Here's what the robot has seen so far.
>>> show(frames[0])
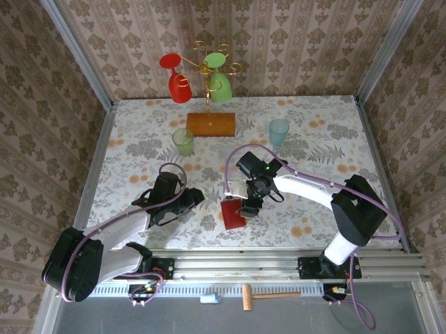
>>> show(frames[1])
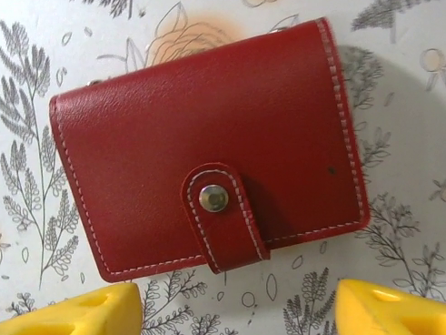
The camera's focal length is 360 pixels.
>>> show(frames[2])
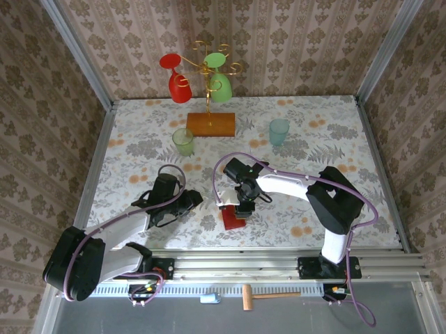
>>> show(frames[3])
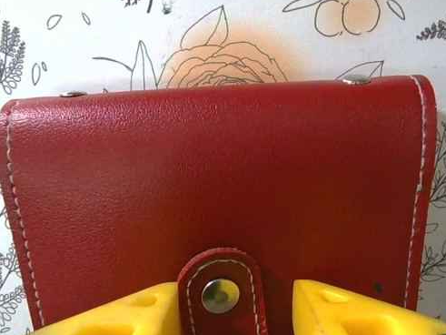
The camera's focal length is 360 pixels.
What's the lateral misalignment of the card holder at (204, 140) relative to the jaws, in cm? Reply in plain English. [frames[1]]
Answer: Estimate: 1.1 centimeters to the left.
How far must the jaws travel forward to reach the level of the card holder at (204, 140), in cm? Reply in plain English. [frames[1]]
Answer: About 4.4 centimeters, forward only.
